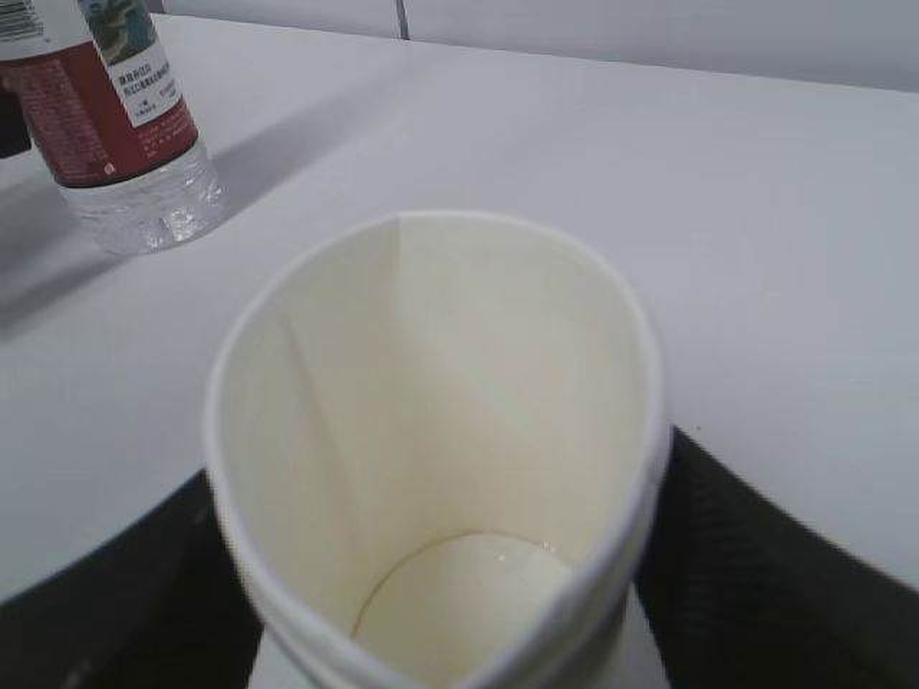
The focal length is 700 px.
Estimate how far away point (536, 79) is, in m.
0.413
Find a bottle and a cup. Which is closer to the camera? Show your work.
Bottle: pixel (84, 65), depth ≈ 27.0 cm
Cup: pixel (451, 451), depth ≈ 15.6 cm
Depths: 15.6 < 27.0
Closer to the camera: cup
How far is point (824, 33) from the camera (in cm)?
35.1
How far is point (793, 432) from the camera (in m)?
0.190
